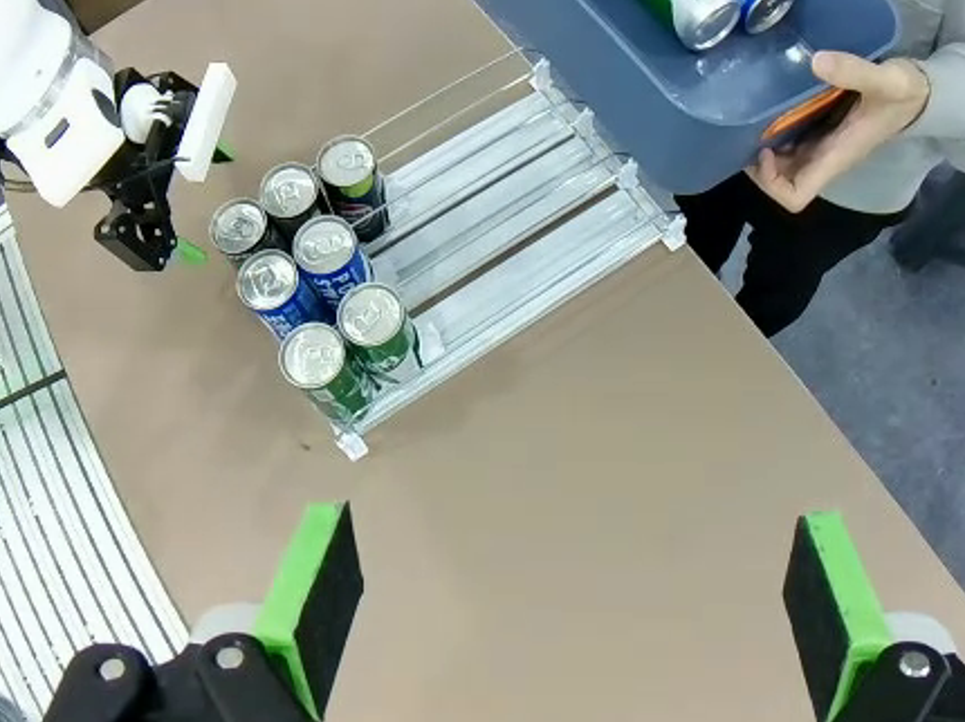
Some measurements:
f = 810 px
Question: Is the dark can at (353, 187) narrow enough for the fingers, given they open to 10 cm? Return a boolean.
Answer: True

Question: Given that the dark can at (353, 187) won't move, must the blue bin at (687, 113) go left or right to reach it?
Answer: Left.

